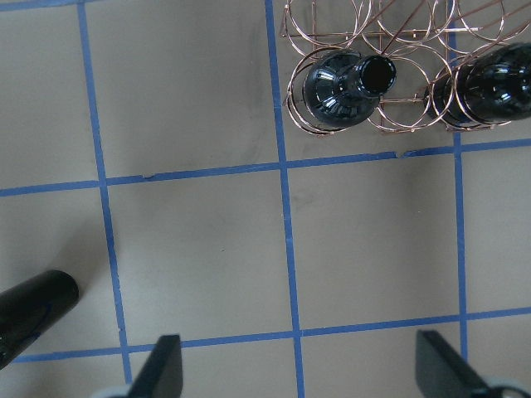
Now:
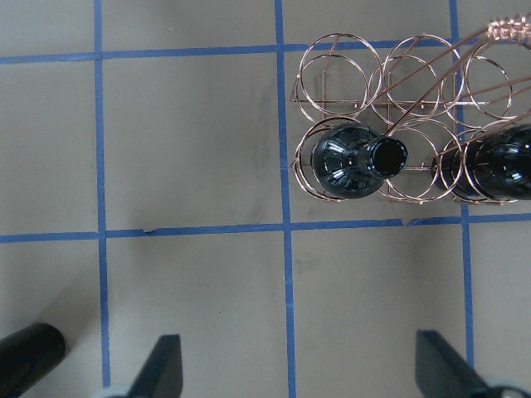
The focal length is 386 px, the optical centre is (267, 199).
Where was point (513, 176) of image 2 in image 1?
[502, 96]
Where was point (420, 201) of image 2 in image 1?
[412, 129]
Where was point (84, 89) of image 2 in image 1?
[69, 36]
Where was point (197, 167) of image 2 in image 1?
[190, 111]
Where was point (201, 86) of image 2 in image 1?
[188, 26]
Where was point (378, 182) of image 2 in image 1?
[370, 108]
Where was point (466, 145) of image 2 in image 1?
[457, 70]
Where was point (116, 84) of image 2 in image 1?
[101, 28]
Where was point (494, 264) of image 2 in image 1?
[485, 191]
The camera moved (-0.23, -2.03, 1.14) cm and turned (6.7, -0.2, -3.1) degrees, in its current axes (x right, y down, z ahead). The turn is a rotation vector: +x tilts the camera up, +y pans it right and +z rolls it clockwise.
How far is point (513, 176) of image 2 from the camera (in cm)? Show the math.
Same point in image 1: (502, 96)
Lens distortion: small
With the camera's turn undone = (502, 96) rotated by (-6.7, 0.2, 3.1) degrees = (503, 155)
Shift in y = 155 - 176 = -21 px
Pixels from centre = 155 - 199 = -44 px
Depth = (focal length * move down - pixels from centre * move ahead) / shift = (386 * (-2.03) - (-44) * 1.14) / (-21) = (-783.58 - (-50.16)) / (-21) = -733.42 / (-21) = 34.9 cm
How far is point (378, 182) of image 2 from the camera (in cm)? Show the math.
Same point in image 1: (370, 108)
Lens distortion: small
With the camera's turn undone = (370, 108) rotated by (-6.7, 0.2, 3.1) degrees = (373, 160)
Shift in y = 160 - 182 = -22 px
Pixels from centre = 160 - 199 = -39 px
Depth = (focal length * move down - pixels from centre * move ahead) / shift = (386 * (-2.03) - (-39) * 1.14) / (-22) = (-783.58 - (-44.46)) / (-22) = -739.12 / (-22) = 33.6 cm
